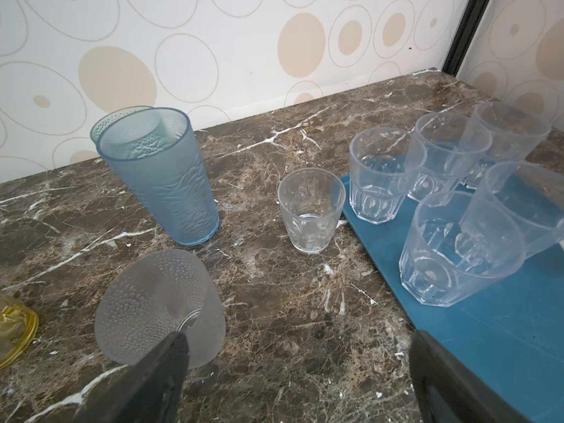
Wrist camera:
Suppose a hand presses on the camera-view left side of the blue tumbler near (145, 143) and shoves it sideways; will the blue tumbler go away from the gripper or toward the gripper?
toward the gripper
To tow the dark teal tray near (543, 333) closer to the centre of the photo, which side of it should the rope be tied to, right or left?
left
